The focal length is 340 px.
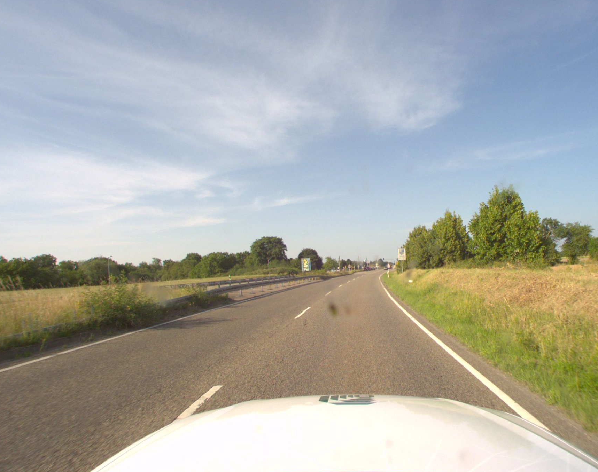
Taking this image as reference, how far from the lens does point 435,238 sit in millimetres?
32351

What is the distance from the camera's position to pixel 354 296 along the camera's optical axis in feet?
58.0

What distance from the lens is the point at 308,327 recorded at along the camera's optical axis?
8736 millimetres

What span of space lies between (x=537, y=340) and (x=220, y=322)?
25.9 ft

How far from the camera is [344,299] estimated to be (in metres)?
15.9

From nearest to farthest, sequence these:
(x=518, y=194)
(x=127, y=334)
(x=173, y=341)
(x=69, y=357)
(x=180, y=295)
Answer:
1. (x=69, y=357)
2. (x=173, y=341)
3. (x=127, y=334)
4. (x=180, y=295)
5. (x=518, y=194)

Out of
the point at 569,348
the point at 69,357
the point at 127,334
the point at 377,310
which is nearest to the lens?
the point at 569,348

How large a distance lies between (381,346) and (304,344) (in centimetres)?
154

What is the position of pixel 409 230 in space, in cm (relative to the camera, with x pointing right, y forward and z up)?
(2108, 6171, 92)

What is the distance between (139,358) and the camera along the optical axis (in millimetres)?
6130

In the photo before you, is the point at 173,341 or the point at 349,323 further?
the point at 349,323

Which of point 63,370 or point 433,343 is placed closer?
point 63,370

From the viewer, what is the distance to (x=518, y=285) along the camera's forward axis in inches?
334

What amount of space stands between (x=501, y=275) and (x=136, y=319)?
10.8 meters

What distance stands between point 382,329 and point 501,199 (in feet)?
46.4

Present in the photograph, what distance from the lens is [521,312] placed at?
21.5ft

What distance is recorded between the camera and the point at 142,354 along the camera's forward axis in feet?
21.0

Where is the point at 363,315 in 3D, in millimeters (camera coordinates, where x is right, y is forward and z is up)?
(2096, 10357, -2505)

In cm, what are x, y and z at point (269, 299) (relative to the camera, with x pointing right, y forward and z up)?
(-137, 1709, -318)

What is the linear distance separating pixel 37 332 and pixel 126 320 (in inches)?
87.4

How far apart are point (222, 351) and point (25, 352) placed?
141 inches

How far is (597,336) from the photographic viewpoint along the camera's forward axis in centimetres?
431

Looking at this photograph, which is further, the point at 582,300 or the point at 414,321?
the point at 414,321
